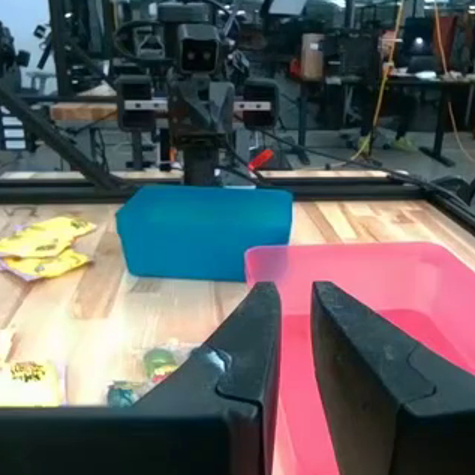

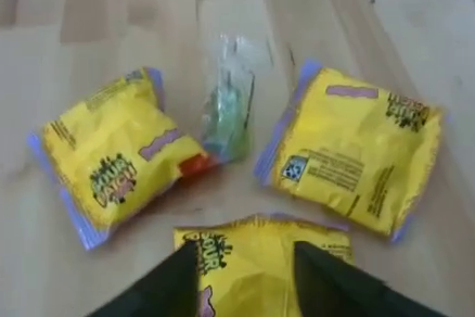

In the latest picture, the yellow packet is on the right.
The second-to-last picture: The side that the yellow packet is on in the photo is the left.
